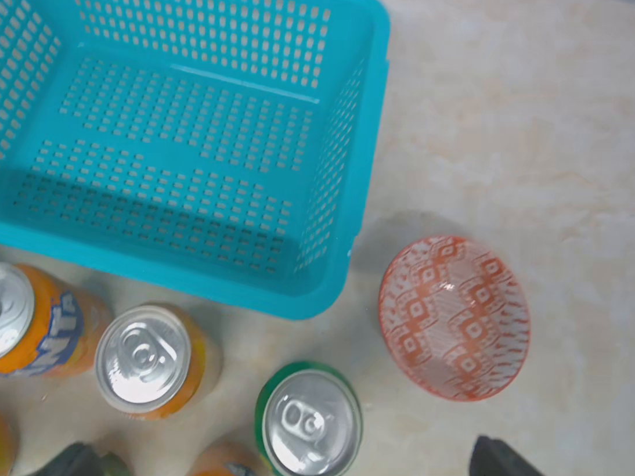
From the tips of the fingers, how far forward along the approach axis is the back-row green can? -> Approx. 85 millimetres
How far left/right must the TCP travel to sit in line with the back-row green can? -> 10 millimetres to the right
